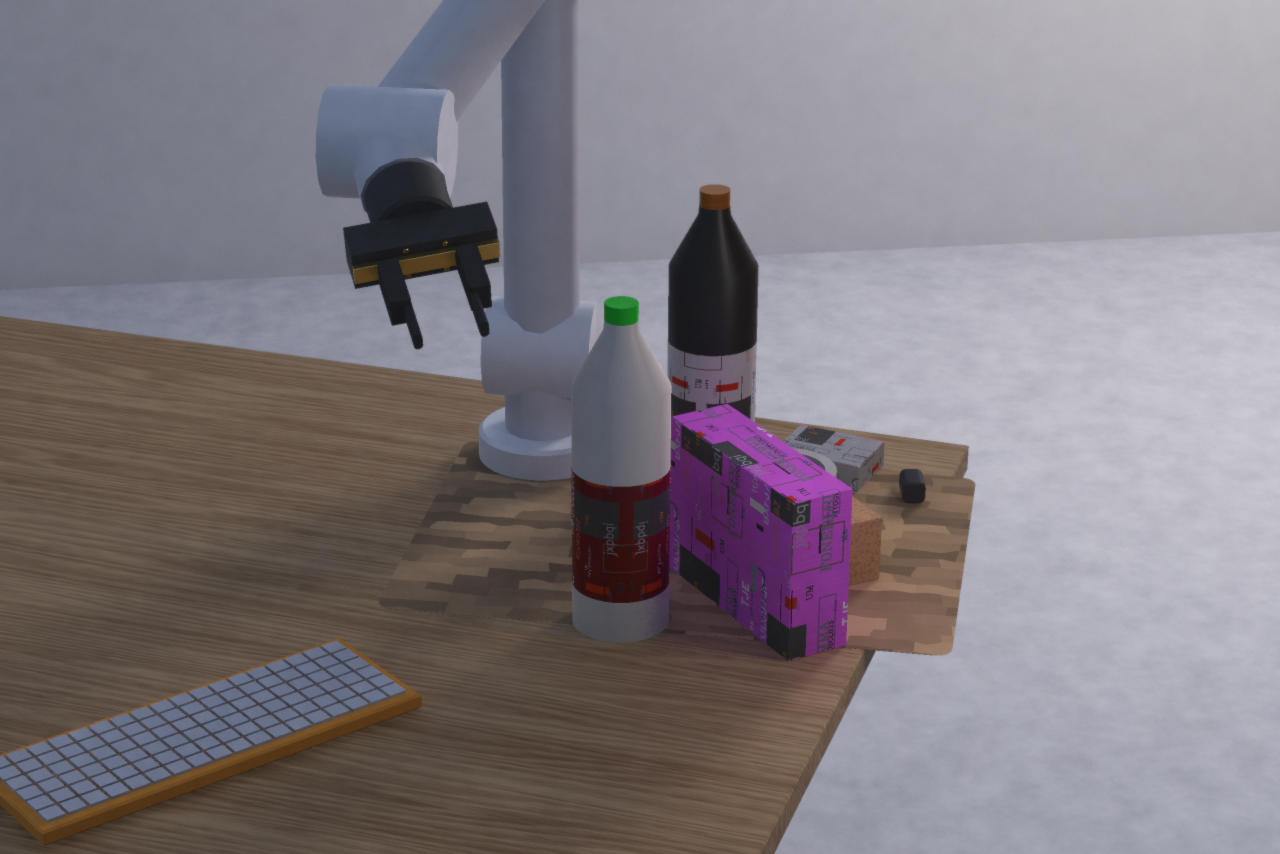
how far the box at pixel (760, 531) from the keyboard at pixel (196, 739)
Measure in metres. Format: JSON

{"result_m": 0.5}

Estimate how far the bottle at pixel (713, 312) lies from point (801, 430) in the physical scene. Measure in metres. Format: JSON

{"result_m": 0.2}

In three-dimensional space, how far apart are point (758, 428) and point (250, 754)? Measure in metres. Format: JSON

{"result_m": 0.6}

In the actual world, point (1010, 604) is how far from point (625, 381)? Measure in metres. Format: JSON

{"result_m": 1.7}

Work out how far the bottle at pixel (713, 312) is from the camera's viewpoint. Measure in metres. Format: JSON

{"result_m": 2.7}

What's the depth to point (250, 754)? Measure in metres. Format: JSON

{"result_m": 2.3}

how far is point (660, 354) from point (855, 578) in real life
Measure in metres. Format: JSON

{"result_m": 2.3}

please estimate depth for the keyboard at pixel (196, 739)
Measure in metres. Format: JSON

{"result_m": 2.3}

